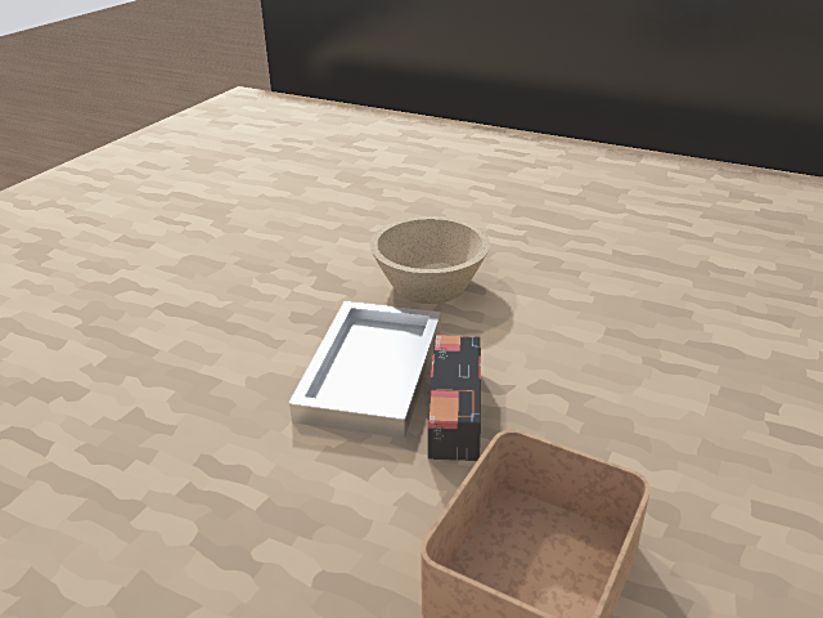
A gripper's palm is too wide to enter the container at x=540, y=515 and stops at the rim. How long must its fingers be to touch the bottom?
37 millimetres
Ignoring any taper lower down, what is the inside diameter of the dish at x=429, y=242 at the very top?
71 millimetres
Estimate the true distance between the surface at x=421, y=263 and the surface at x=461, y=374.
158 millimetres
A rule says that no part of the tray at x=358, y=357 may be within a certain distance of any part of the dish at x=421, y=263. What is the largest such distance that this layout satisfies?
19 millimetres
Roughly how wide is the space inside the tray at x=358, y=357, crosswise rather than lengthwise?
51 millimetres
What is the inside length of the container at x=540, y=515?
82 millimetres
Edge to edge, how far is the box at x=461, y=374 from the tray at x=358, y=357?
4 millimetres
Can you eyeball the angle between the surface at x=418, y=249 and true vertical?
27 deg
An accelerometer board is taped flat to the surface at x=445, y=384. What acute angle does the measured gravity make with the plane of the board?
90 deg
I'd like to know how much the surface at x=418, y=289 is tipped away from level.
64 deg
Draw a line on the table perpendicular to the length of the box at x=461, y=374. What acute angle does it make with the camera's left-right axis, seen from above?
5 deg
